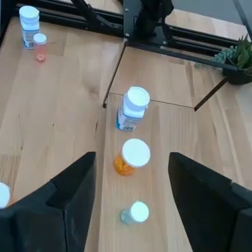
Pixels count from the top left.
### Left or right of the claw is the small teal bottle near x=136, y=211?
right

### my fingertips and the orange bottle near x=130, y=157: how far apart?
around 0.234 m

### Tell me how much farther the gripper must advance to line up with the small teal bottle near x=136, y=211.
around 0.150 m

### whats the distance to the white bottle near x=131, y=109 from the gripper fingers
around 0.278 m

